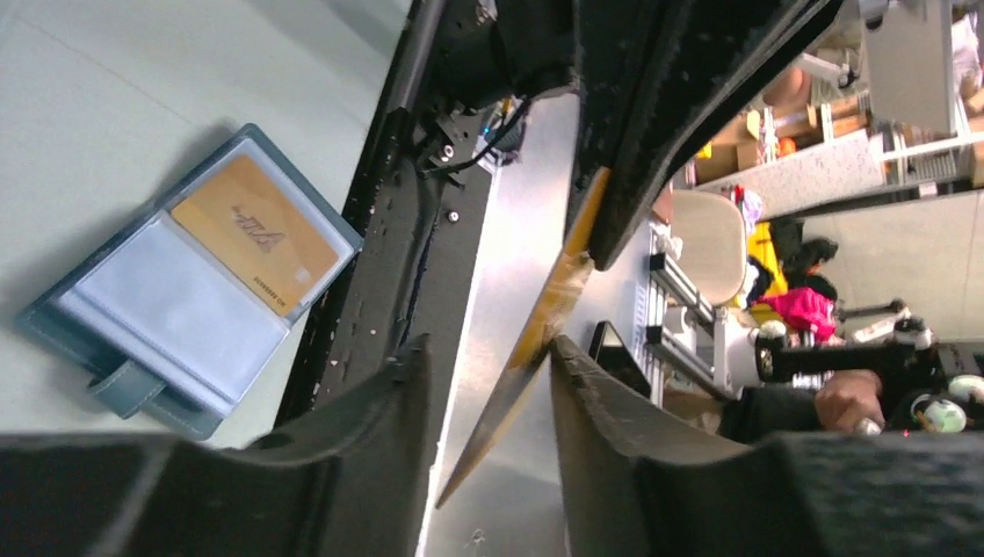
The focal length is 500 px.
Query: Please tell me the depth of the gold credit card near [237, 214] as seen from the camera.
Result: 286 mm
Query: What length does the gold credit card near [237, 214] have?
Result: 84 mm
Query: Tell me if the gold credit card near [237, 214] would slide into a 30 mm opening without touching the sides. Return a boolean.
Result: false
